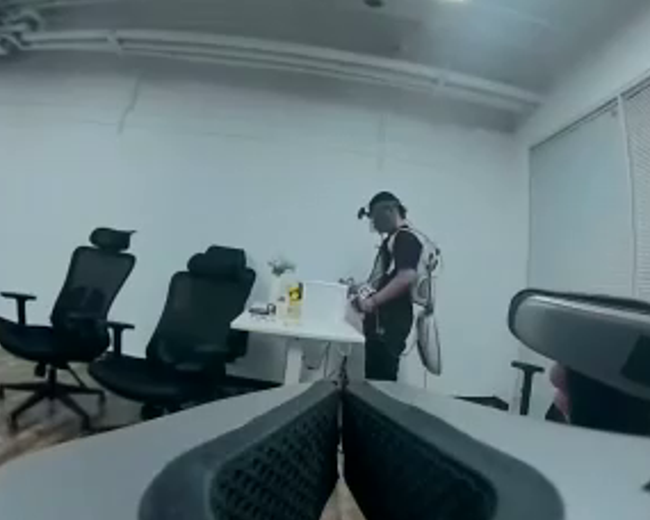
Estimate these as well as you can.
[request] Okay, how far behind the spot at <573, 222> does the spot at <256, 366> sit in m?
[reply] about 0.60 m
[request] How far off is the spot at <569, 49> from whoever took this picture in m?
[reply] about 2.14 m
[request] camera to the spot at <443, 347> distance pls
In m, please.
[reply] about 2.81 m
[request] Please tell me the depth of the spot at <85, 240> as seen from the camera. In m, please.
[reply] about 2.64 m
[request] Estimate the distance from the camera to the spot at <128, 288>. In m, please.
[reply] about 2.67 m
[request] Estimate how far from the lens the spot at <28, 229> is. In m, please.
[reply] about 2.59 m
[request] Please determine how far apart the spot at <85, 240> and the spot at <573, 222> are. In m, please.
[reply] about 3.91 m
